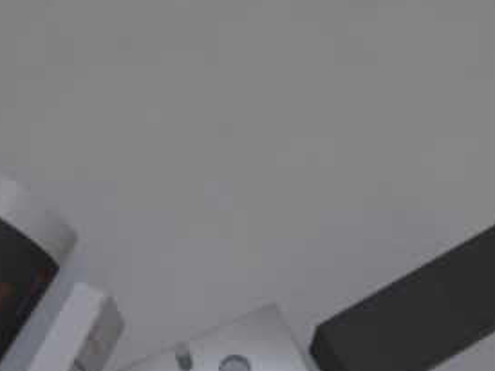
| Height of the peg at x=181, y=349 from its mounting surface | 2.7 cm |
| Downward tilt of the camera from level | 65 deg |
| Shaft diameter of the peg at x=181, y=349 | 0.6 cm |
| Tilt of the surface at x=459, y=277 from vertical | 90 deg |
